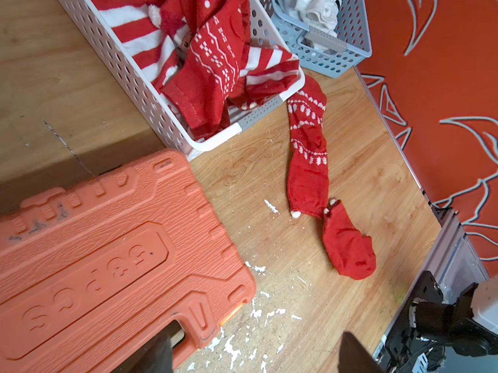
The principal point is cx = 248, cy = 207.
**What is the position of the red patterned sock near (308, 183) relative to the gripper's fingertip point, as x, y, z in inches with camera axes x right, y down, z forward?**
[3.6, -3.2, 12.9]

